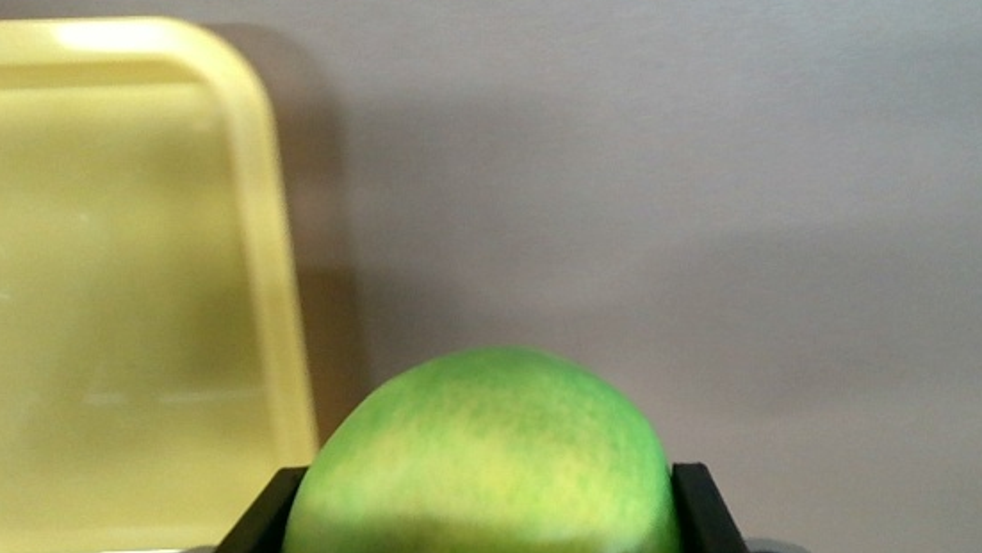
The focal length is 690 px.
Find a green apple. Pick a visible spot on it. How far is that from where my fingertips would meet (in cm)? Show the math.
Where the fingertips would meet: pixel (493, 484), depth ≈ 16.4 cm
Green apple: pixel (482, 489), depth ≈ 11.0 cm
Ahead = object depth − fingertip depth = 11.0 − 16.4 = -5.4 cm
Right of the fingertips ≈ 0.2 cm
Down from the fingertips ≈ -1.9 cm
Distance = √(ahead² + right² + down²) = √((-5.4)² + 0.2² + (-1.9)²) = 5.7 cm
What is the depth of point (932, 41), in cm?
26.1
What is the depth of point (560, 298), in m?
0.290
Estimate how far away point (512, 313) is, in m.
0.291
